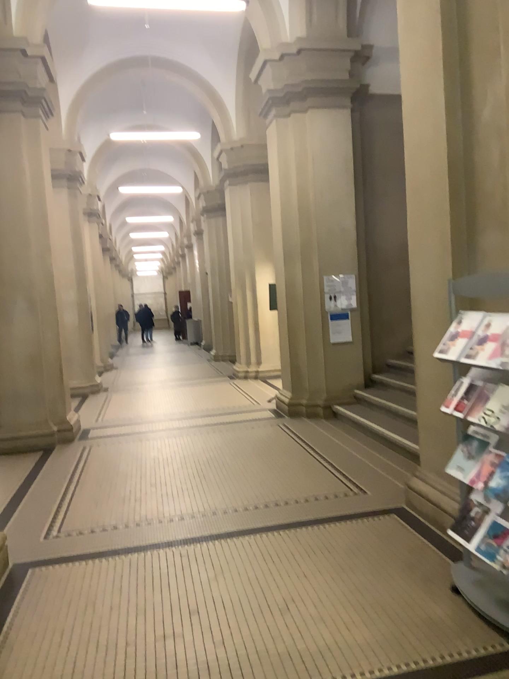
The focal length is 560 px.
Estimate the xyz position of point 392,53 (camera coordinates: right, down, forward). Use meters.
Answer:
(0.96, -1.93, 3.88)

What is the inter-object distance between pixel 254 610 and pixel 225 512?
4.35 feet

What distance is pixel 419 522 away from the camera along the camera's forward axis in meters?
3.72

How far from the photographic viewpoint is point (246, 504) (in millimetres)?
4238

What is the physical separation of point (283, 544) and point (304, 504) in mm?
677

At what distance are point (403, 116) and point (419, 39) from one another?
44cm

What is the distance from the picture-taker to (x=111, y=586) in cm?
312

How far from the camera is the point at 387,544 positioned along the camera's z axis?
136 inches

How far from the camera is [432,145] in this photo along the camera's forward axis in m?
3.50

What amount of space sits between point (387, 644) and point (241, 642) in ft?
2.13

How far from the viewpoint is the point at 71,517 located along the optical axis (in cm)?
416

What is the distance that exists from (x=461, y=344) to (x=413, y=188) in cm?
142

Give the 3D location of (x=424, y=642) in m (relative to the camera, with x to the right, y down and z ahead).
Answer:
(0.75, 1.36, 2.47)

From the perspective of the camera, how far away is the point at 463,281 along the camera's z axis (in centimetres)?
286

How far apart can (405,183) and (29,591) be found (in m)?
3.35

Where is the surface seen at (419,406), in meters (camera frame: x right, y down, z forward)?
(1.17, 0.52, 3.97)

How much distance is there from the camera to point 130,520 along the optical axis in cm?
406

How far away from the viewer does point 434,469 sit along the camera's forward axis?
382 cm
